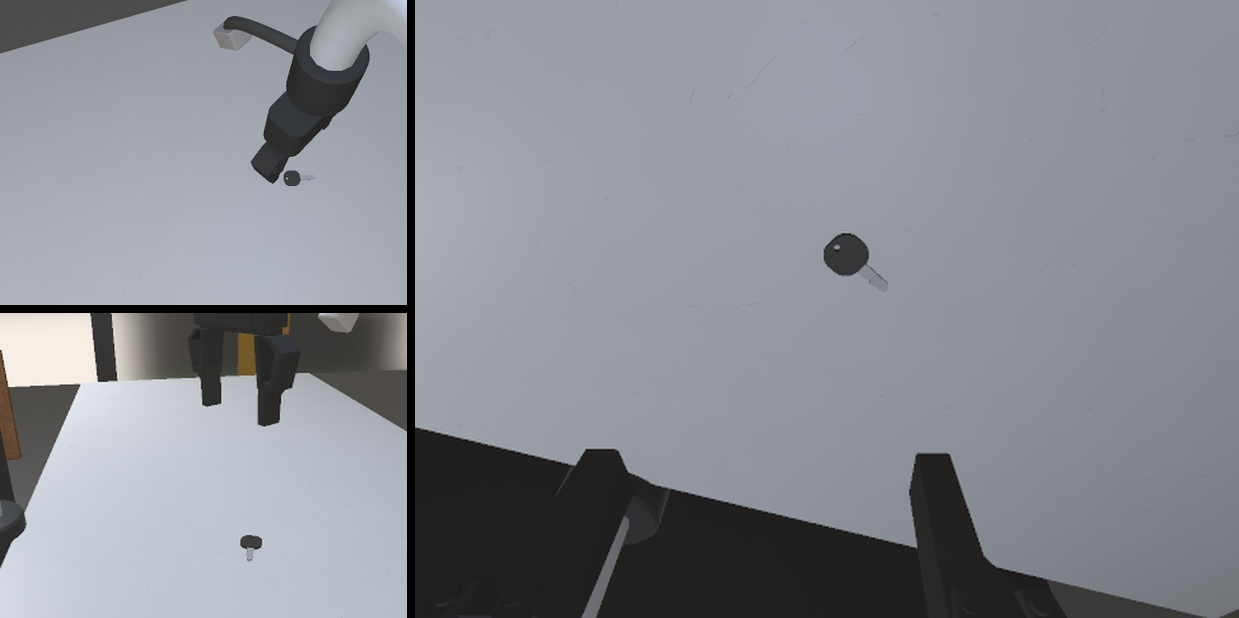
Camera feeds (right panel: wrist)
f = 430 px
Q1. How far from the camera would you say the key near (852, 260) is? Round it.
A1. The distance from the camera to the key near (852, 260) is 25 cm.

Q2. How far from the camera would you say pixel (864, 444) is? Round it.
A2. The distance from the camera to pixel (864, 444) is 35 cm.

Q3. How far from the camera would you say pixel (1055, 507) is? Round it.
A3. The distance from the camera to pixel (1055, 507) is 41 cm.

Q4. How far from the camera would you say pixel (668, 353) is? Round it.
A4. The distance from the camera to pixel (668, 353) is 29 cm.

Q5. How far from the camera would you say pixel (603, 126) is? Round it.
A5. The distance from the camera to pixel (603, 126) is 21 cm.

